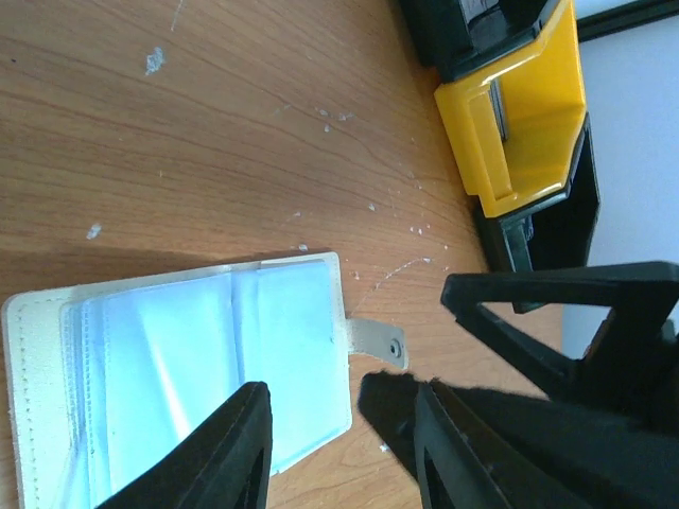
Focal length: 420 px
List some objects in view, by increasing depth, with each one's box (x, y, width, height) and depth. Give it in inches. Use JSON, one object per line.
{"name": "white wallet", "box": [2, 253, 405, 256], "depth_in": 5.7}
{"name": "yellow and black bin", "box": [399, 0, 200, 271], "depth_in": 17.2}

